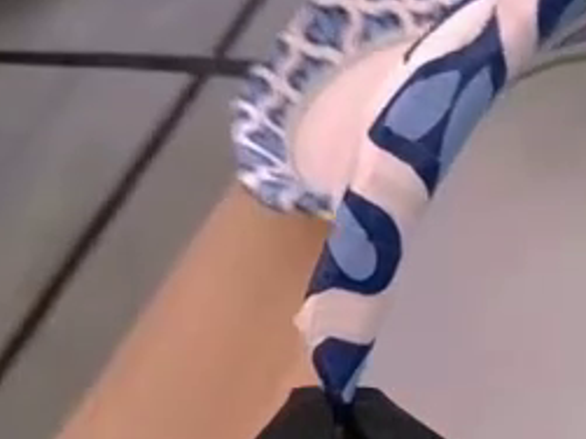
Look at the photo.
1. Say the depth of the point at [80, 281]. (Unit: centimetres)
207.6
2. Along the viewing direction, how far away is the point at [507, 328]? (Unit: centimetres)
13.1
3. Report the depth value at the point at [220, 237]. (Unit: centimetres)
45.3
